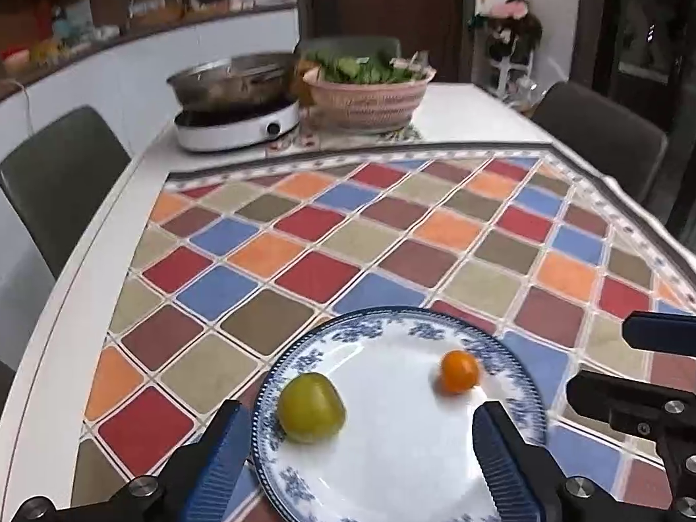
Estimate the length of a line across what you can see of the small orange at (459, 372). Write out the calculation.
Physical size ≈ 3.3 cm
Endpoints: (459, 350), (459, 393)
Size in the image = 393 − 350 = 43 px
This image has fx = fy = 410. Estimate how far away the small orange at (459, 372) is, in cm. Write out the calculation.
Depth = focal length × physical size / size in the image = 410 × 3.3 / 43 = 31.5 cm
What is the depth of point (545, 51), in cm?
163.0
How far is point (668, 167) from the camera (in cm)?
122.0
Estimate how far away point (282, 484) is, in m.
0.247
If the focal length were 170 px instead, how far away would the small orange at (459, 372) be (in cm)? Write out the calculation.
Depth = focal length × physical size / size in the image = 170 × 3.3 / 43 = 13.0 cm
